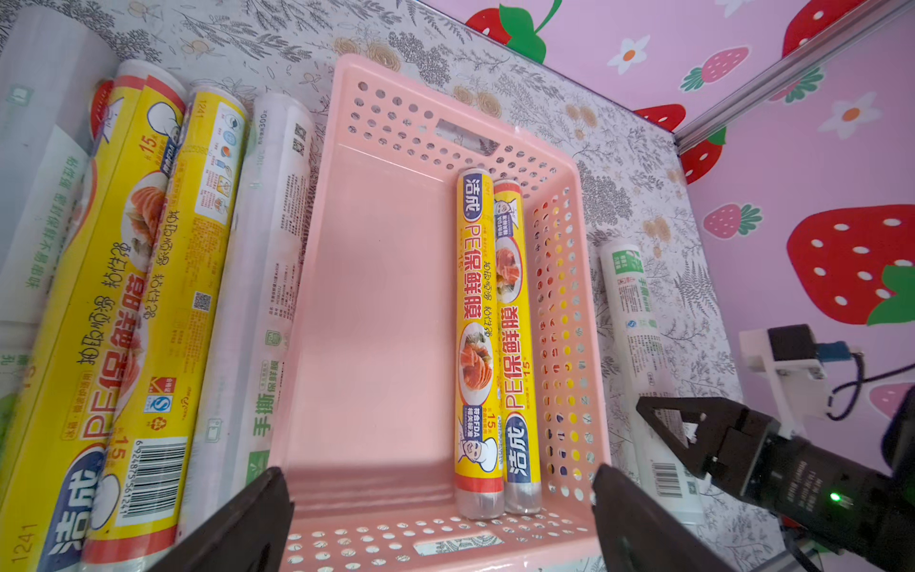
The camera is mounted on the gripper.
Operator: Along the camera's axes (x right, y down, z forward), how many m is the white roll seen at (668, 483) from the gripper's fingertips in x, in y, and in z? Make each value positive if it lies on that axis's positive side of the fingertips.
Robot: (0.237, 0.136, 0.244)
